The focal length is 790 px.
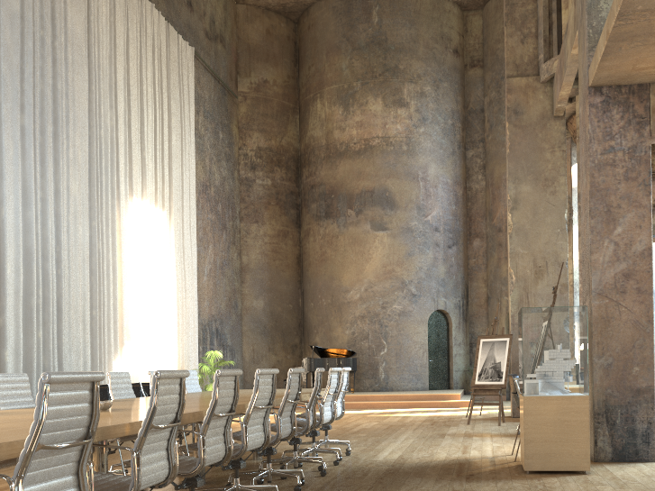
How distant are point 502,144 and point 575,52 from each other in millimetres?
10685

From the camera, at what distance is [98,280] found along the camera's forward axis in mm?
14247

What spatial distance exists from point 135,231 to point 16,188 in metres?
4.06

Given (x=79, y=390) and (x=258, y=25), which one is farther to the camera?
(x=258, y=25)

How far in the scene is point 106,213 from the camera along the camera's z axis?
48.6 feet

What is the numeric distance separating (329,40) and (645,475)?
18.8 metres

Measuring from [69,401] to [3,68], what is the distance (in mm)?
10182

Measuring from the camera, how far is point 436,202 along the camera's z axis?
22698mm

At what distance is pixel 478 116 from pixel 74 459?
72.9 feet

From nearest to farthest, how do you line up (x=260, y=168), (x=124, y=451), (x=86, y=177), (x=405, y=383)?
(x=124, y=451), (x=86, y=177), (x=405, y=383), (x=260, y=168)

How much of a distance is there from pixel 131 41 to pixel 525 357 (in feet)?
134

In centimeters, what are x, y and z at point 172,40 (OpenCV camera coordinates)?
(-342, -448, 1869)

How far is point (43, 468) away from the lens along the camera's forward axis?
9.73ft

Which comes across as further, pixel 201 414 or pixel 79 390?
pixel 201 414

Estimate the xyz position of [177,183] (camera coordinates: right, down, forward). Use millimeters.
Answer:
(-3340, -1351, 18369)

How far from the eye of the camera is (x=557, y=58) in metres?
14.9

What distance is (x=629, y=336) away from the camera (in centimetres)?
789

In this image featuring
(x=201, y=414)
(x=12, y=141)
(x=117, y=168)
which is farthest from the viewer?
(x=117, y=168)

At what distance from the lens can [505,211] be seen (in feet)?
74.0

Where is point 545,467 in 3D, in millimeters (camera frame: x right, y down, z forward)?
(2004, 2019, 6990)

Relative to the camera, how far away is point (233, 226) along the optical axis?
22.7 m

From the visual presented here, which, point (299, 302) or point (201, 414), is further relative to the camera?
point (299, 302)

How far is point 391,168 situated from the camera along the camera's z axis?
2249 cm
